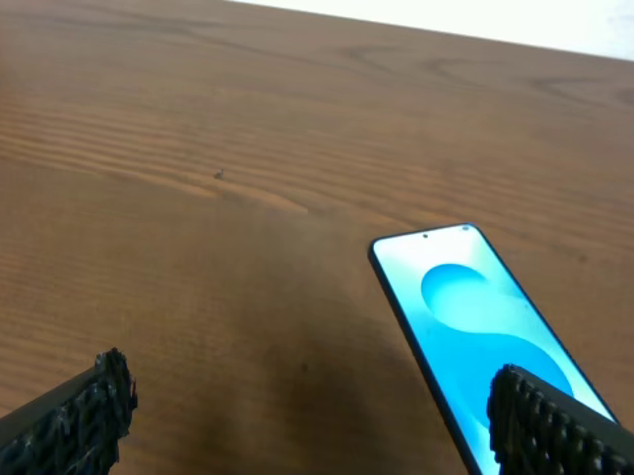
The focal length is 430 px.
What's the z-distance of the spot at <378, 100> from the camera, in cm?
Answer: Roughly 39.0 cm from the viewpoint.
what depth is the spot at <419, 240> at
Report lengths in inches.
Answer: 10.3 in, roughly.
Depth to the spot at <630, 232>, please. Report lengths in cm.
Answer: That's 30.0 cm.
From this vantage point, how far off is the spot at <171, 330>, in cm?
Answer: Its depth is about 21.4 cm.
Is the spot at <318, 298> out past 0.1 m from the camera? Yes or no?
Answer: Yes.
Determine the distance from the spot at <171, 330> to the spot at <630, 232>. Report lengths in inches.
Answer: About 12.1 in.
